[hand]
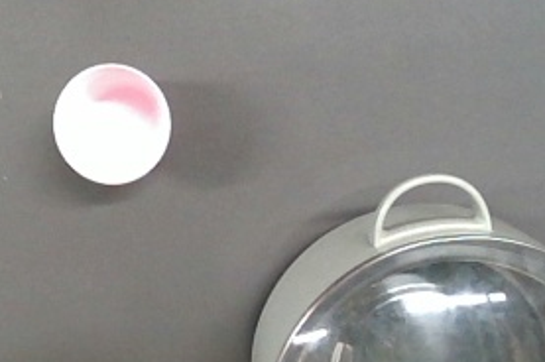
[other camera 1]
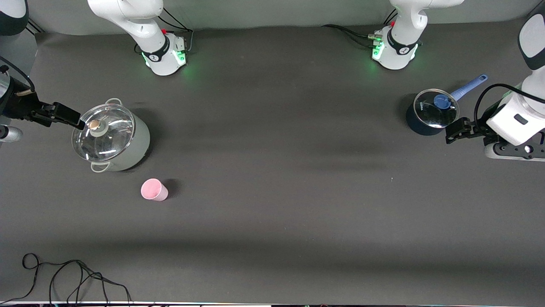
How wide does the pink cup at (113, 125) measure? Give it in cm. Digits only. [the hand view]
7.9

